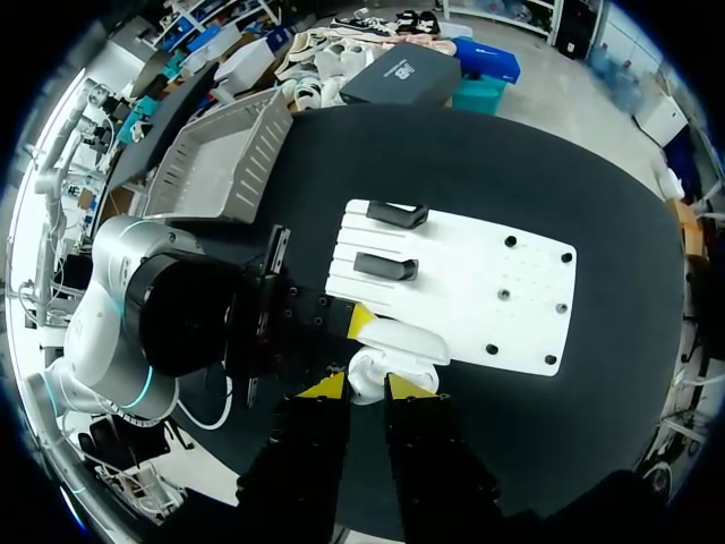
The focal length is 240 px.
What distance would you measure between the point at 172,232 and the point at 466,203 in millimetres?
309

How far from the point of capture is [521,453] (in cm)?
20.4

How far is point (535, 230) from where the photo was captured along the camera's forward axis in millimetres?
234

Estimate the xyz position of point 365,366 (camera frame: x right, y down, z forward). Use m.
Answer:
(-0.001, 0.045, 0.125)

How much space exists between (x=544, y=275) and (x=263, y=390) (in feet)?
1.308

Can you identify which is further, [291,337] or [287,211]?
[287,211]

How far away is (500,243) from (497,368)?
0.143 metres

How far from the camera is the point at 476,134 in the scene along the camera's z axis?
0.264 meters

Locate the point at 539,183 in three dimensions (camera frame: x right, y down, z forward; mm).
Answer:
(229, -135, 236)

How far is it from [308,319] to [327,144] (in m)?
0.298

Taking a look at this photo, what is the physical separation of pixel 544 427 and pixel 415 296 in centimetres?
25.0

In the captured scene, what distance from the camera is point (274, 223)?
0.323 m

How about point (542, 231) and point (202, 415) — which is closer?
point (542, 231)

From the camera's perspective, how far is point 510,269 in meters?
0.231

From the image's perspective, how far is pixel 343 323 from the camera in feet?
0.432

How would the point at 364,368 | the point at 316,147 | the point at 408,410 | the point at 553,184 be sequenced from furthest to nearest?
the point at 316,147 > the point at 553,184 > the point at 364,368 > the point at 408,410

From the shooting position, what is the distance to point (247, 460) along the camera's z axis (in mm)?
299

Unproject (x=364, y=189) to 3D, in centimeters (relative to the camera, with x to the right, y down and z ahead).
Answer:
(-0.4, -12.3, 29.4)

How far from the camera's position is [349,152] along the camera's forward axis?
308 mm

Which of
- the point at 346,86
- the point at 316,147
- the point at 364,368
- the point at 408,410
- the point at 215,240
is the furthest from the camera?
the point at 346,86

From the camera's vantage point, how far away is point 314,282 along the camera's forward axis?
29.5 cm

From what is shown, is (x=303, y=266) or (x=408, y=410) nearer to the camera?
(x=408, y=410)

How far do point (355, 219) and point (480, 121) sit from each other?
244 mm
